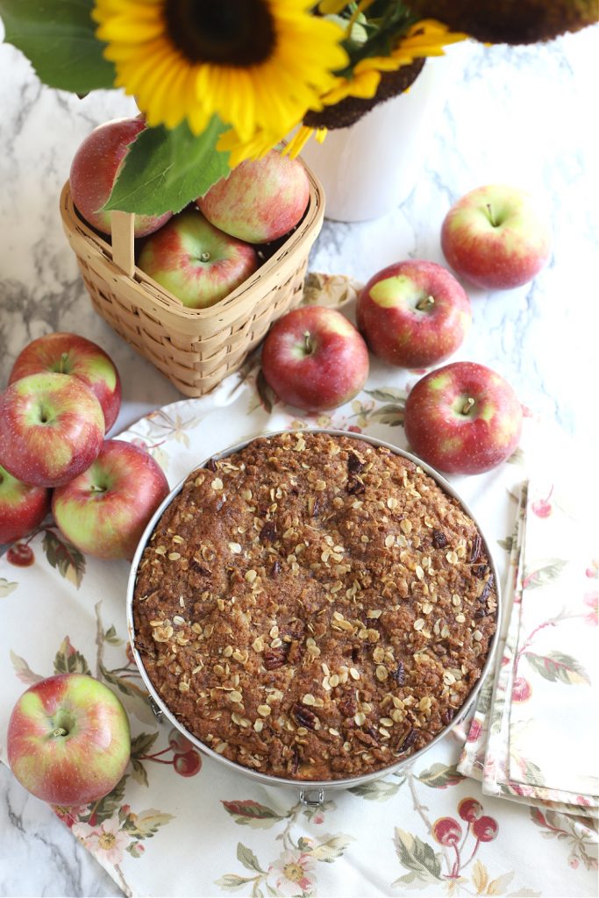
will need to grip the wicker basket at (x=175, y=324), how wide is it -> 14.2 centimetres
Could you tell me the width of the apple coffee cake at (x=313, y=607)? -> 23.3 centimetres
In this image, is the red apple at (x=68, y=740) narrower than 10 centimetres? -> yes
